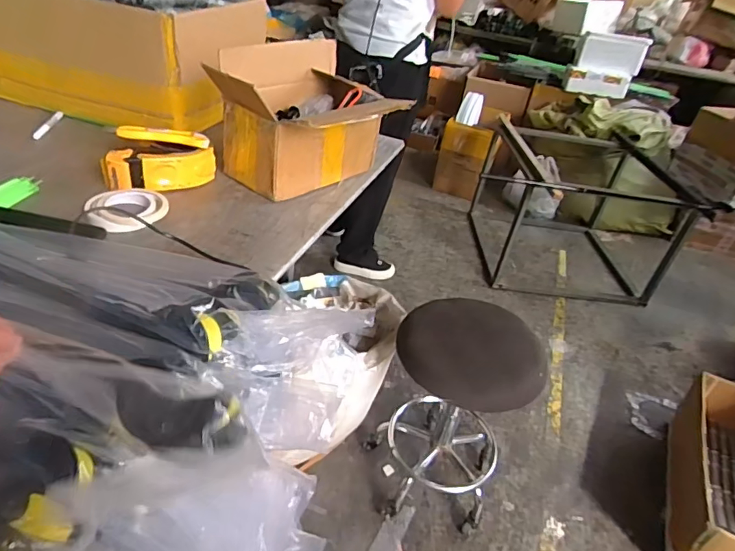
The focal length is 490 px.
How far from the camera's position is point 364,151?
35.61 inches

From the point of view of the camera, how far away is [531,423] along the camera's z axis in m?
1.393

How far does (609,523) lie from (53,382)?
1.278 meters

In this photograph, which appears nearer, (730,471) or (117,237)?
(117,237)

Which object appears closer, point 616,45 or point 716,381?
point 716,381

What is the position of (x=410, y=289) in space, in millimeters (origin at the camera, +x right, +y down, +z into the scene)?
(163, 54, 1863)

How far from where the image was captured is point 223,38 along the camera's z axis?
90.8 centimetres

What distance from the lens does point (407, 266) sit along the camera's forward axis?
6.480 feet

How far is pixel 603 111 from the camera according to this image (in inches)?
86.43

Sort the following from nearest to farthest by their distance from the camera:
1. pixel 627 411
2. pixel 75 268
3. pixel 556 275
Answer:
pixel 75 268 → pixel 627 411 → pixel 556 275

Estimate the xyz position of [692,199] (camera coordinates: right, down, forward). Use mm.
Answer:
(1413, -332, 2126)

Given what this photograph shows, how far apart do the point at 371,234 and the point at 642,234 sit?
3.921 ft

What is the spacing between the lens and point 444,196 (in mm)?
2476

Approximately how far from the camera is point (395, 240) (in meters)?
2.089

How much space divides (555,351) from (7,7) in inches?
64.68

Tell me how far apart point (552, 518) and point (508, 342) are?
504 mm

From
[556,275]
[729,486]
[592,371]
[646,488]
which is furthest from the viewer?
[556,275]

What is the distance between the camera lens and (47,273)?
43.6cm

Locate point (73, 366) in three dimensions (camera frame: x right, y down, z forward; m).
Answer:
(-0.148, 0.046, 0.246)

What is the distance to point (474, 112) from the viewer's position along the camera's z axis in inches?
95.04

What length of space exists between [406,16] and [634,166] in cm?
120.0

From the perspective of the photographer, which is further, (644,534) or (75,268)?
(644,534)

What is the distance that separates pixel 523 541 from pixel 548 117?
192.3cm
